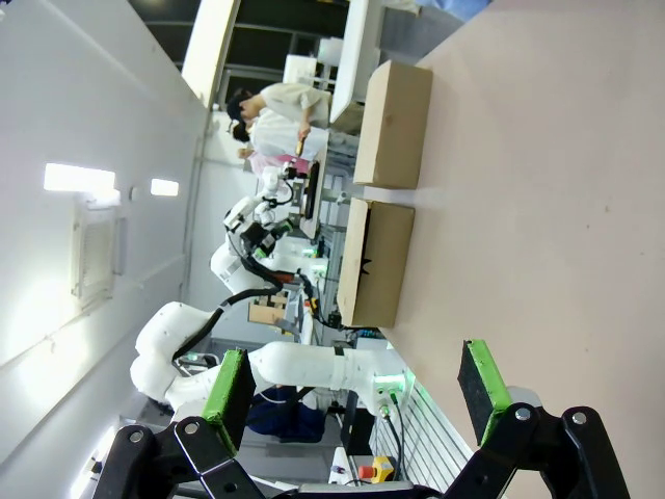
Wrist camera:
How much distance separates the camera from the spot at pixel <308, 427> in meters? Roughly is fine.

That's 2.8 meters.

The boxes at pixel <375, 260> to the spot at pixel <108, 44>, how far in meters? Roughly is fine.

~2.9 meters

Which is nearer in depth, the spot at pixel <285, 40> or the spot at pixel <53, 87>?

The spot at pixel <53, 87> is closer.

Where along the depth axis is the boxes at pixel <375, 260>, counting from the camera in meters? Roughly is fine.

Somewhere near 0.7 meters.

Compared to the spot at pixel <599, 74>, how much farther from the lens is the spot at pixel <324, 256> in meters? Roughly is fine.

My estimate is 2.4 meters.

The spot at pixel <161, 179> is how far from the camera in meters? Roughly is fine.

I'd estimate 4.3 meters.

